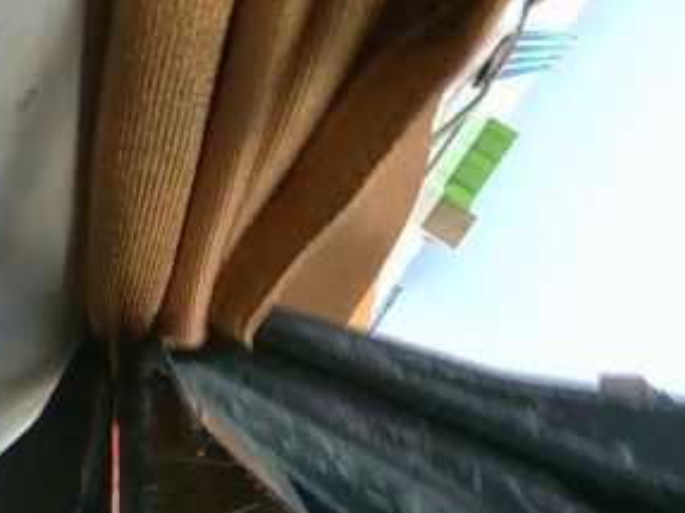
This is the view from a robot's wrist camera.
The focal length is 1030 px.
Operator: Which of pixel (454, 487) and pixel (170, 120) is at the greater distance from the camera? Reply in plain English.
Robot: Of pixel (454, 487) and pixel (170, 120), the more remote from the camera is pixel (454, 487).
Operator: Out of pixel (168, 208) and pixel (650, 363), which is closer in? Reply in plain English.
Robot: Looking at pixel (168, 208) and pixel (650, 363), what sits nearer the lens is pixel (168, 208).
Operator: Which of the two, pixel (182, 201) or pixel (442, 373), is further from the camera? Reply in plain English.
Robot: From the camera's viewpoint, the farther of pixel (182, 201) and pixel (442, 373) is pixel (442, 373).
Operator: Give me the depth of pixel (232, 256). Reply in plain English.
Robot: Measured from the camera, pixel (232, 256) is 12.8 cm away.
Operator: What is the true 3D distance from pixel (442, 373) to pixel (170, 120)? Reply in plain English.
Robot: The real-world distance between pixel (442, 373) and pixel (170, 120) is approximately 6.0 cm.
